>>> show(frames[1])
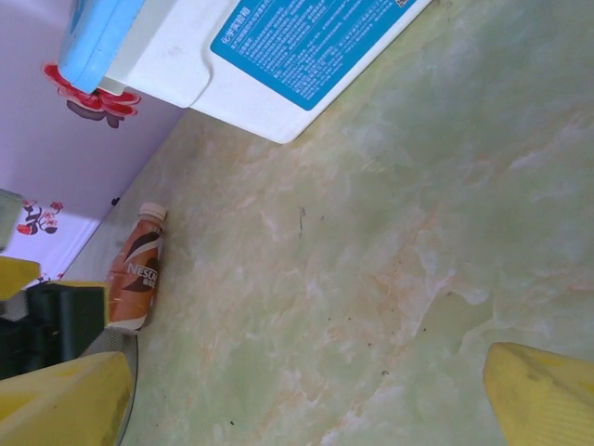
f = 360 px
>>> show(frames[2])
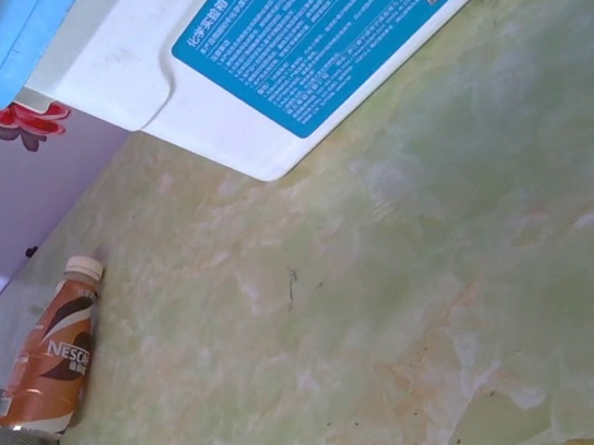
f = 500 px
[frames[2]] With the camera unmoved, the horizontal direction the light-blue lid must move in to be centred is right.
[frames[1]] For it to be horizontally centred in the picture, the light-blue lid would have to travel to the right.
